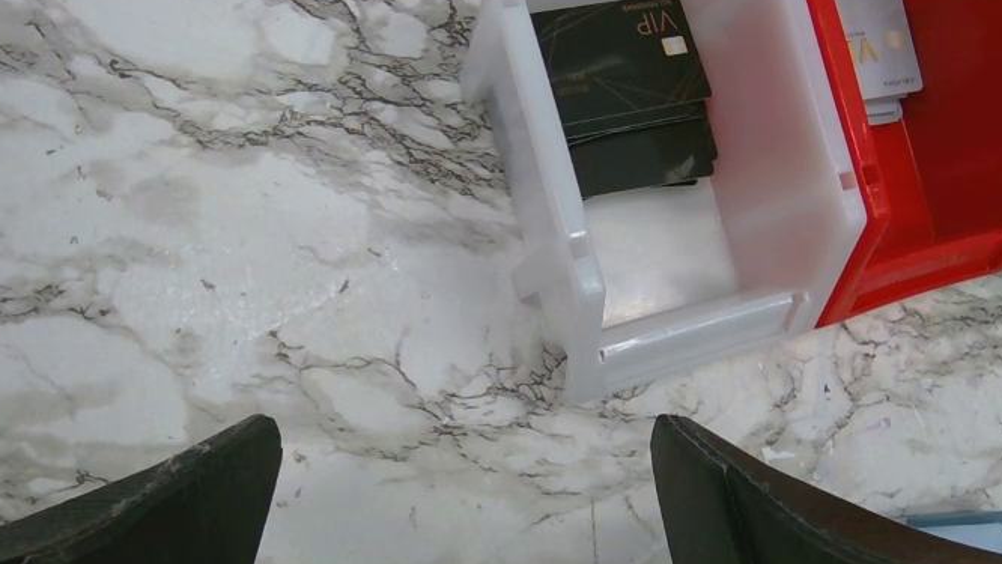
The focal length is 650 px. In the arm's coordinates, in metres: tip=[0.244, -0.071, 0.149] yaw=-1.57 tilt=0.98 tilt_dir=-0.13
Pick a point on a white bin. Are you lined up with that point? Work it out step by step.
White bin: at (677, 275)
Spot straight below the gripper: (416, 422)
Gap right in the picture ≈ 0.123 m
Gap up in the picture ≈ 0.069 m
Picture right, in the arm's axes = (cos(yaw), sin(yaw)) = (cos(-1.57), sin(-1.57)) = (0.001, -1.000)
Picture up, in the arm's axes = (-sin(yaw), cos(yaw)) = (1.000, 0.001)
Move = gap right × picture right + gap up × picture up = 0.123 × (0.001, -1.000) + 0.069 × (1.000, 0.001) = (0.069, -0.123) m
Goal = tip + move = (0.244, -0.071) + (0.069, -0.123) = (0.313, -0.194) m
Distance to move = √(0.069² + (-0.123)²) = 0.141 m
Lined up (within 0.02 m)? 0.141 ≥ 0.02, so no
